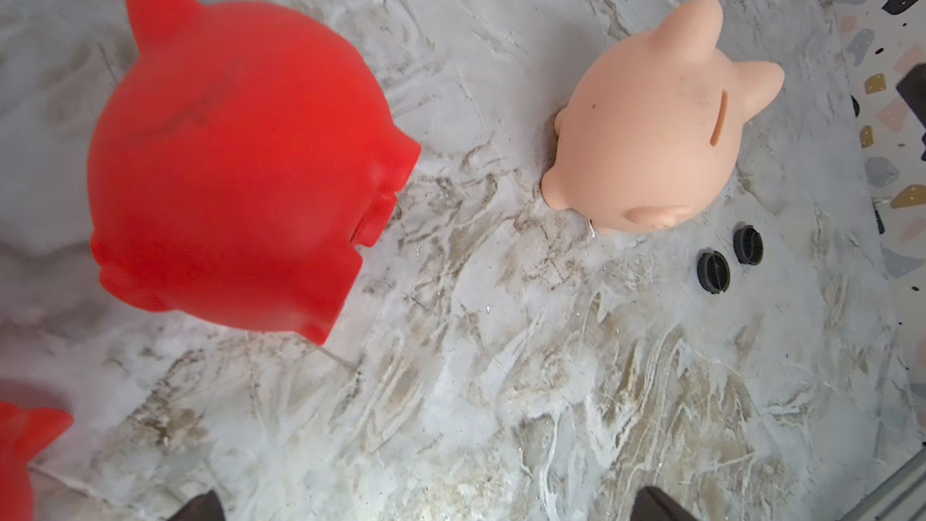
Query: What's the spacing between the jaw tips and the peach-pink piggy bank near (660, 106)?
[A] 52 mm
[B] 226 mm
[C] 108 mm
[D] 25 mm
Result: B
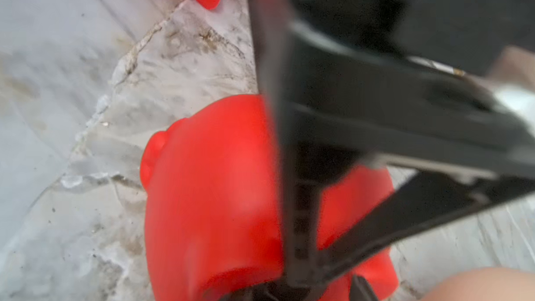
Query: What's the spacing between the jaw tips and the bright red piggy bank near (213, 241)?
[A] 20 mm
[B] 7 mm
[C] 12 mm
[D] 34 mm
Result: D
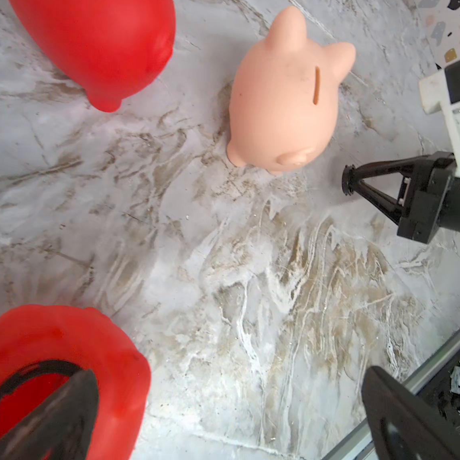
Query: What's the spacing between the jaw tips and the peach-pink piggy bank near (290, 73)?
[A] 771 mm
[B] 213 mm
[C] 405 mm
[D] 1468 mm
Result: B
